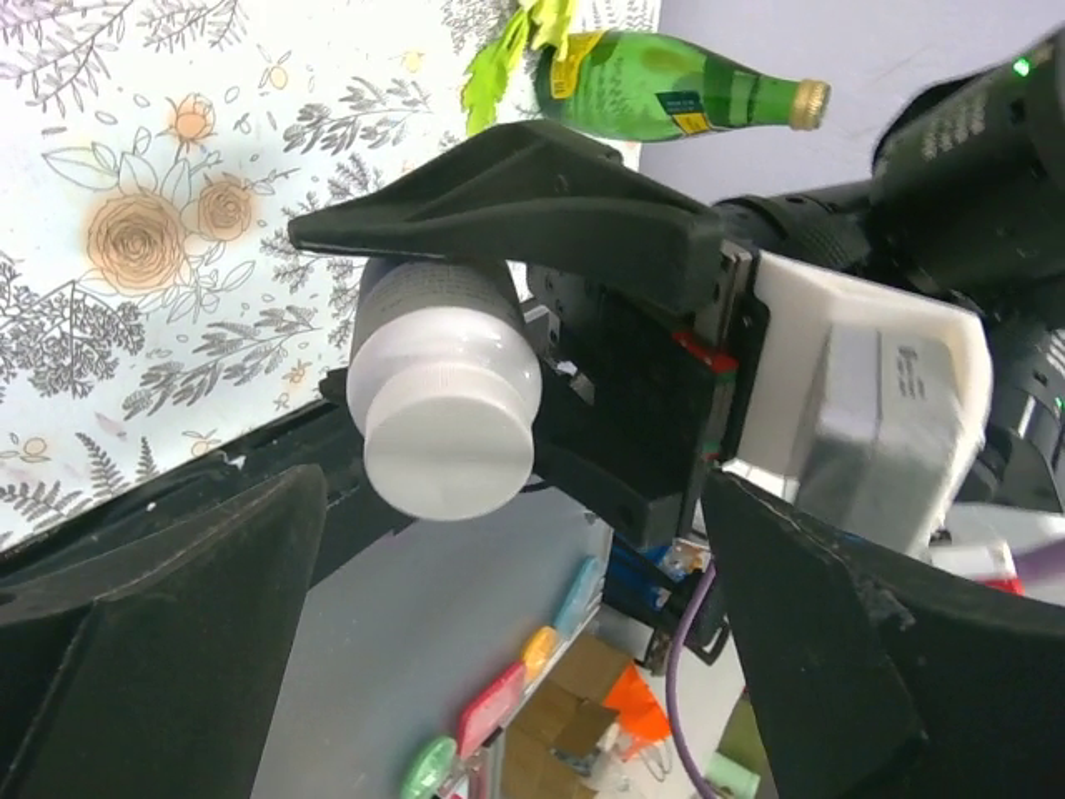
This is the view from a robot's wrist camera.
Ignore everything else; how wide is the small white-capped bottle at (445, 387)?
Answer: Looks like 0.048 meters.
The white cap at (450, 428) — how wide is it in reality?
Answer: About 0.037 meters, judging by the image.
distance from the white cap at (450, 428) to the lid at (811, 95)?
Answer: Roughly 0.354 meters in a straight line.
Camera distance of the small white-capped bottle at (445, 387)?
Answer: The depth is 0.141 meters.
Which of the white cap at (450, 428) and the lid at (811, 95) is the camera farther from?
Answer: The lid, I'd say.
The small white-capped bottle at (445, 387): how long?
Answer: close to 0.067 meters
